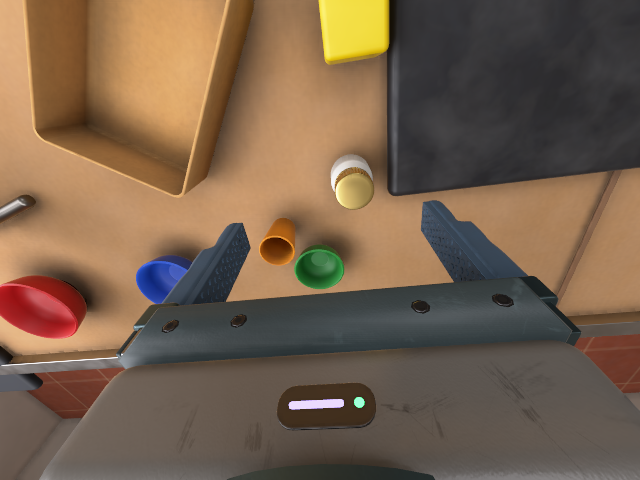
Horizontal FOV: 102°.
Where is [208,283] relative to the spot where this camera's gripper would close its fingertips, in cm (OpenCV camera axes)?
(-5.8, 2.8, -4.8)

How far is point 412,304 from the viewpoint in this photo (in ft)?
0.228

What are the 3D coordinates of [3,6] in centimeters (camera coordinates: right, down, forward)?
(-27.7, -20.5, 22.5)

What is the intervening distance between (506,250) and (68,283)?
637mm

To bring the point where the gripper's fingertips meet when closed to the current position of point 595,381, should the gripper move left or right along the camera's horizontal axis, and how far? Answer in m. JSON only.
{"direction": "right", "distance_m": 0.043}

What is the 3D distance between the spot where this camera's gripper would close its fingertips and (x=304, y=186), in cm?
15.3

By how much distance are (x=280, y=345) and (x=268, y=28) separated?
10.74 inches

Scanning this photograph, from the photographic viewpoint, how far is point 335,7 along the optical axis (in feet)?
0.599

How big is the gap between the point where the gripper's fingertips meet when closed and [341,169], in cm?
11.4

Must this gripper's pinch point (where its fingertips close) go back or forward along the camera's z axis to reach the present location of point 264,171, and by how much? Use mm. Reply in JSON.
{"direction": "forward", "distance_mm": 132}

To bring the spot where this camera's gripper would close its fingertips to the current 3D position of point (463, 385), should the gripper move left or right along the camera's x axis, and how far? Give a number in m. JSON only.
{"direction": "right", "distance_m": 0.020}

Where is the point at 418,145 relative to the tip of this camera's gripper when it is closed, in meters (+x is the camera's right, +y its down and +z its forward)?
(0.092, -0.086, 0.095)

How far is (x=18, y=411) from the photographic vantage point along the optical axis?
6.610 feet

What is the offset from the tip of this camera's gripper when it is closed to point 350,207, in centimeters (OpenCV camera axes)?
(2.2, -2.3, 8.8)

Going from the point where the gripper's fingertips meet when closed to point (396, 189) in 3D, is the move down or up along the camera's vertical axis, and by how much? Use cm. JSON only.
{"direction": "up", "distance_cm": 4.7}

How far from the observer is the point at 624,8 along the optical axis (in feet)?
0.661

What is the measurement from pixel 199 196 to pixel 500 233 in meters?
0.382

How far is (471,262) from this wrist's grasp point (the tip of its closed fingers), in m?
0.083

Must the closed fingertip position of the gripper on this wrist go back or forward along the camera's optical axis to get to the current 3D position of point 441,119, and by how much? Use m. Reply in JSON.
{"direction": "forward", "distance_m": 0.082}

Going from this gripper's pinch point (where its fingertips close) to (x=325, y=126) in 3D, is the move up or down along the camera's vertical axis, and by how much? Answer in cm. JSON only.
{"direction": "up", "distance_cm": 11.0}
